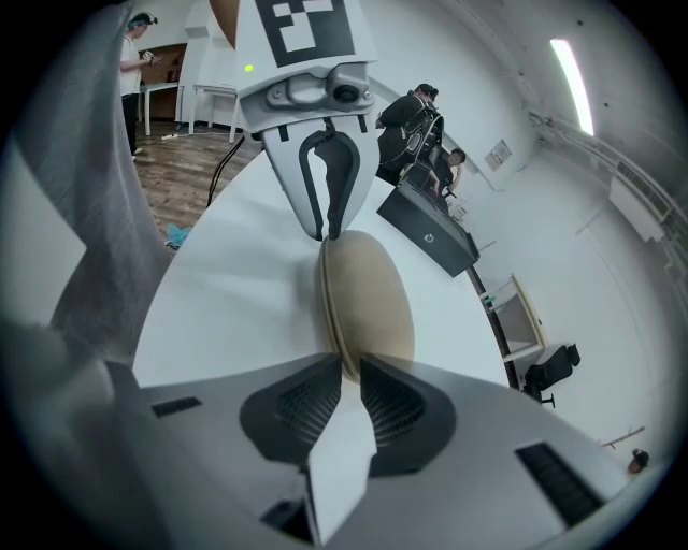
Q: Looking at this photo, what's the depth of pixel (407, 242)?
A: 35.0cm.
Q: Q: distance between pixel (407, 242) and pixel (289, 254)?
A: 26.1cm.
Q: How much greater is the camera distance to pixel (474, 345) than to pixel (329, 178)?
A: 12.1cm.
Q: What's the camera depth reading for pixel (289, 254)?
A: 19.6cm.
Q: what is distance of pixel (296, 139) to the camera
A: 10.4cm.
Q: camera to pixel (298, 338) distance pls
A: 14.8cm.
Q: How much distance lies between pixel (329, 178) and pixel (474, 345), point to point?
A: 40.2cm.
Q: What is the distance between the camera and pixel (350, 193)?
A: 14.0cm.
